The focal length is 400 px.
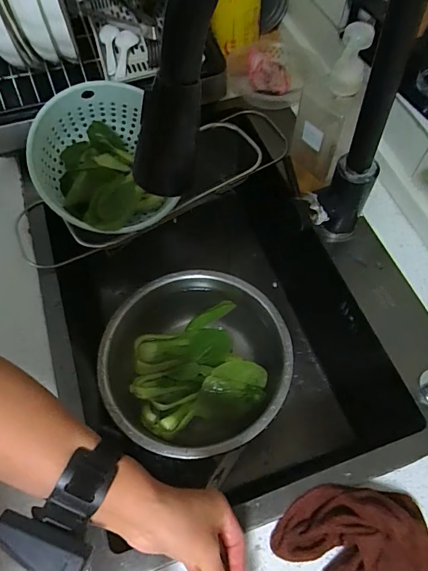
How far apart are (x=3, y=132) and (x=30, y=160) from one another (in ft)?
0.375

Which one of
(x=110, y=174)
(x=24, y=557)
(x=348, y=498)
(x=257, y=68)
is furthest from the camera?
(x=257, y=68)

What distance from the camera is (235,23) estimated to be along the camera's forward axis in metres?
0.704

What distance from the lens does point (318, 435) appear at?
2.014ft

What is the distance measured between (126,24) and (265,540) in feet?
2.479

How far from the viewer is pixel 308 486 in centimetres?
40.8

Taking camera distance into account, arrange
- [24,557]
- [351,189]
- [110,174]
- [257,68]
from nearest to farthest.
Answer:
[24,557] → [351,189] → [110,174] → [257,68]

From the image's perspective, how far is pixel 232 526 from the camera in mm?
355

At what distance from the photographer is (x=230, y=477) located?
598 mm

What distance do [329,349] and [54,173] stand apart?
0.516 meters

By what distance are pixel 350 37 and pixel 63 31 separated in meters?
0.395

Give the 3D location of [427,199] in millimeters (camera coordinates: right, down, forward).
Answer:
(284, -115, 536)

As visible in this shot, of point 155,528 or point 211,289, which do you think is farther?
point 211,289

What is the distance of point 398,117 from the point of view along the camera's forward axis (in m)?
0.530

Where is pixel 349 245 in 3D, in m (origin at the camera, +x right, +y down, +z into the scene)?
(0.188, -0.056, 0.559)

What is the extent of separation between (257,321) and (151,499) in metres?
0.367

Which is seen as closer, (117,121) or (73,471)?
(73,471)

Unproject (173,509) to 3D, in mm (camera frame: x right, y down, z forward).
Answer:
(-31, 171, 308)

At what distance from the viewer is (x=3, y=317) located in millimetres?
527

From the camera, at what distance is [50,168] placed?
1.913 feet

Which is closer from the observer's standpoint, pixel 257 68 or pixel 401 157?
pixel 401 157

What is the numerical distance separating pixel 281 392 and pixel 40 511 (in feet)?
1.076

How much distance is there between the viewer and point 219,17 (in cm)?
69.2
